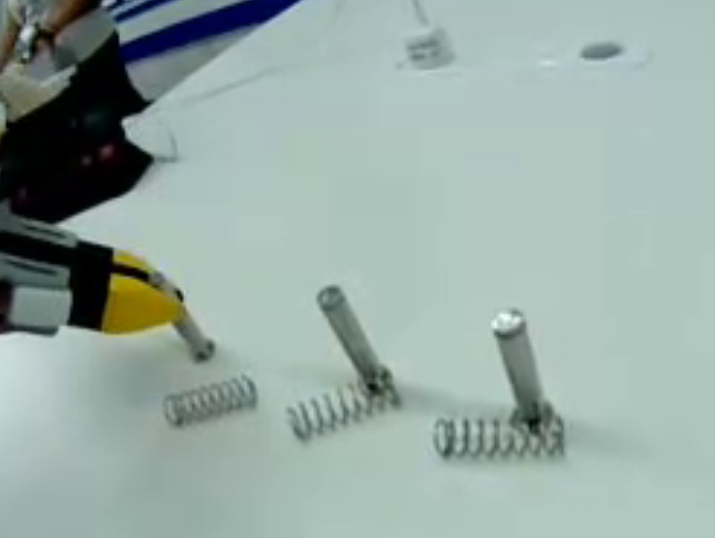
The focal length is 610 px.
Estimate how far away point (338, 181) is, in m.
0.455
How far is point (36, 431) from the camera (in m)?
0.350
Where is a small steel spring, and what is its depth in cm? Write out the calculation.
Pixel: (347, 405)
Opposite edges: (290, 425), (391, 388)
Size in pixels = sqrt((391 - 290)^2 + (425 - 388)^2) = 108 px
True size ≈ 5.1 cm
Depth = focal length * true size / size in pixels = 610 * 5.1 / 108 = 28.8 cm
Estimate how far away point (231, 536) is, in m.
0.245
